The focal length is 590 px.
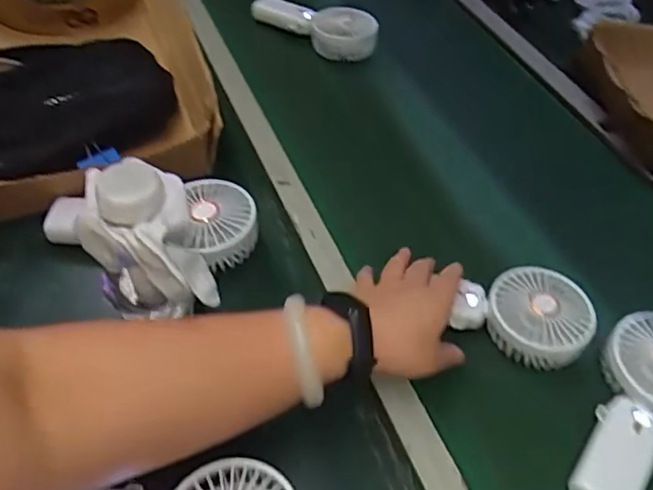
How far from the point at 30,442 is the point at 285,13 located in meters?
0.614

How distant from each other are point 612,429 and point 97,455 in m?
0.370

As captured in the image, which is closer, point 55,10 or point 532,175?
point 55,10

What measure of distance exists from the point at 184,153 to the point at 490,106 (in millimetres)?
456

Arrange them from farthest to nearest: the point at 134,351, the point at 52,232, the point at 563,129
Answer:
the point at 563,129 > the point at 52,232 > the point at 134,351

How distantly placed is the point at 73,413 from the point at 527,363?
1.189ft

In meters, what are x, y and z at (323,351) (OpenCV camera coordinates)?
(-0.002, 0.072, 0.402)

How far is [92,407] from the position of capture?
13.18 inches

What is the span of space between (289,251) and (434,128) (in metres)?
0.407

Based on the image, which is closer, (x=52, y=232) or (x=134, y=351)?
(x=134, y=351)

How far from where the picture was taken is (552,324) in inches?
19.91

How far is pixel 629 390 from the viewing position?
1.585ft

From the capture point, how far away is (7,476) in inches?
12.64

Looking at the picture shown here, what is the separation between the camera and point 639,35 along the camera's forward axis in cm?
83.3

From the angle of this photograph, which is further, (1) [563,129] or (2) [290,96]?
(2) [290,96]

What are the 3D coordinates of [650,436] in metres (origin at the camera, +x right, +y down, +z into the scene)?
(0.250, 0.148, 0.454)

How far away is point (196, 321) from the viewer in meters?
0.381

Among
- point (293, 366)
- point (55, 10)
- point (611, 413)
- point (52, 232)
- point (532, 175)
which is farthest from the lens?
point (532, 175)

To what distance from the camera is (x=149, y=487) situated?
387 millimetres

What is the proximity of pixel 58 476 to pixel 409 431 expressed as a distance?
244 mm

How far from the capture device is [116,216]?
1.294ft

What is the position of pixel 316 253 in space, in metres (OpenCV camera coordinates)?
(-0.009, 0.008, 0.567)

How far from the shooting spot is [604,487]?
0.431m
